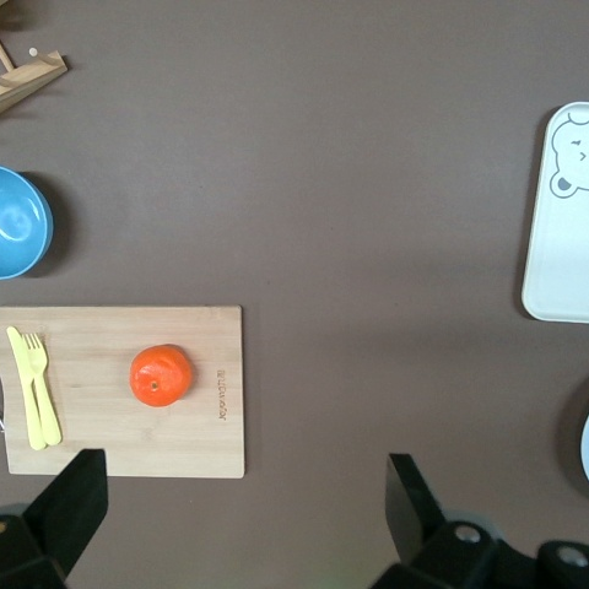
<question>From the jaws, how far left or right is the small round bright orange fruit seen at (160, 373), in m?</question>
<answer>It's 0.131 metres left.</answer>
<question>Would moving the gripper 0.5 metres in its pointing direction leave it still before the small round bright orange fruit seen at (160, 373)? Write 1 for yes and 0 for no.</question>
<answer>0</answer>
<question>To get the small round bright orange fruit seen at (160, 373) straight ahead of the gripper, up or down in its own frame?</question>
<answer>It's down.</answer>
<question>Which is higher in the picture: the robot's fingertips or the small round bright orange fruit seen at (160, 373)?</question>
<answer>In the picture, the small round bright orange fruit seen at (160, 373) appears higher than the robot's fingertips.</answer>
